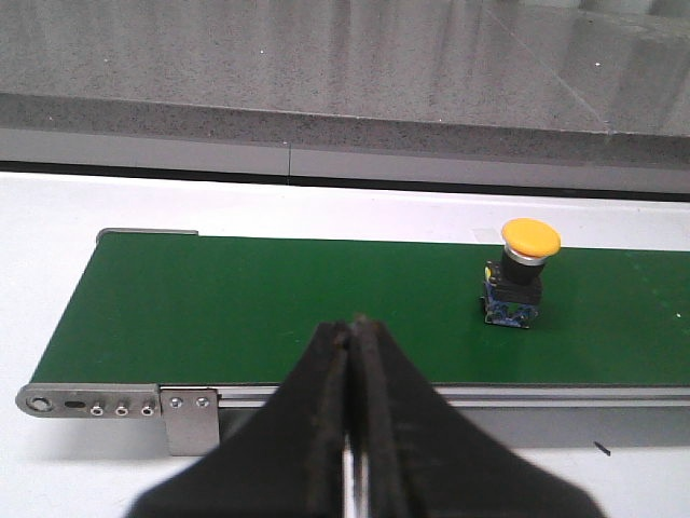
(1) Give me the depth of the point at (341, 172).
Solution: About 64.2cm from the camera.
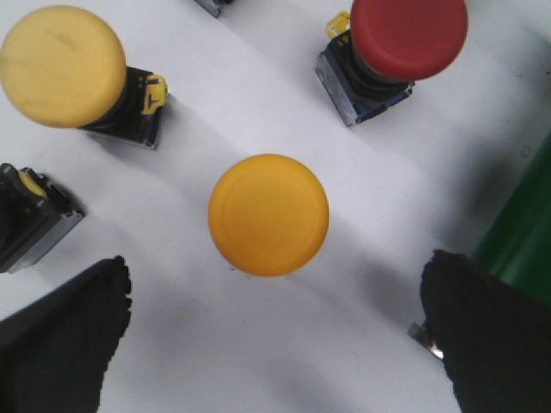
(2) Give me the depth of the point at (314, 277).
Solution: About 20.3cm from the camera.
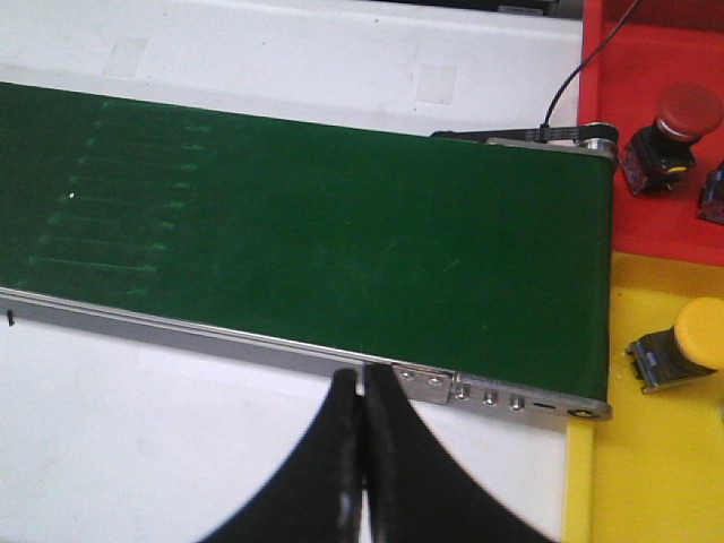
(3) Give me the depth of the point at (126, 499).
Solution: About 34.3cm from the camera.
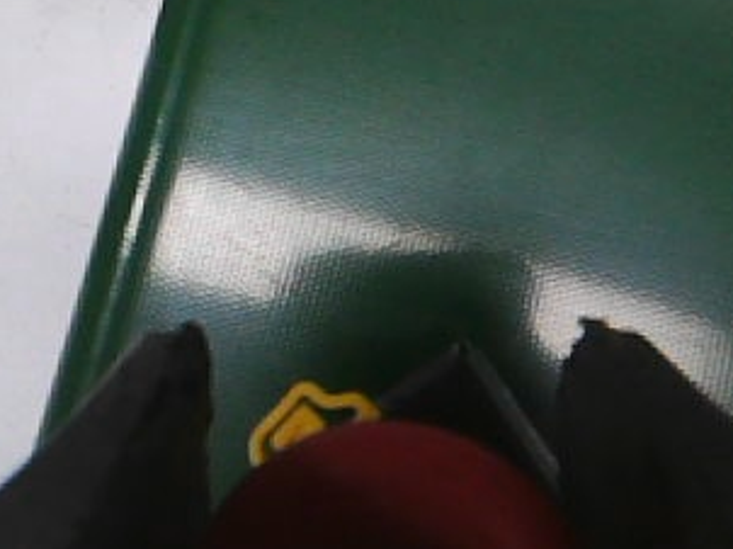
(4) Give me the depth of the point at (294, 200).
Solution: About 19.0cm from the camera.
